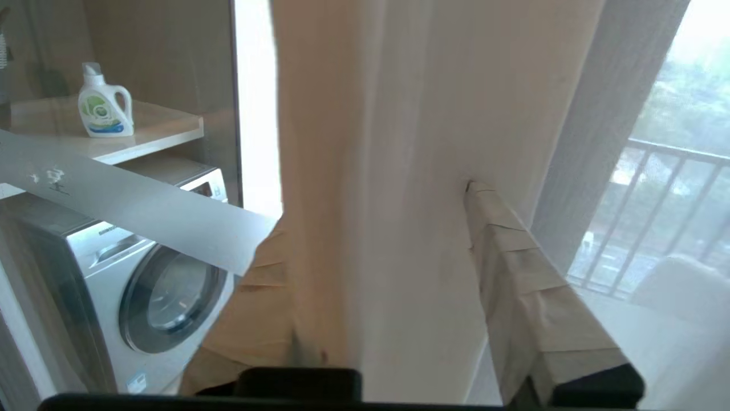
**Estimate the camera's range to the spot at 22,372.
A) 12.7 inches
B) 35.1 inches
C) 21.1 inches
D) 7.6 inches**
B

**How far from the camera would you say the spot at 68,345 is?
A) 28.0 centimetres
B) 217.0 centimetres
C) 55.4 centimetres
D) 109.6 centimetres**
D

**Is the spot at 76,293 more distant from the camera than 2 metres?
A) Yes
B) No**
B

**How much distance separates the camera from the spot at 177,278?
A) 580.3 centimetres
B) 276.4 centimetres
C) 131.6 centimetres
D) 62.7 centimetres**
C

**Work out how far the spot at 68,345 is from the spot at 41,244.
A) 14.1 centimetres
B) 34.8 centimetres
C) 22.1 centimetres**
B

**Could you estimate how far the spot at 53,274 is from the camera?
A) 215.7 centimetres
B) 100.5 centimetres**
B

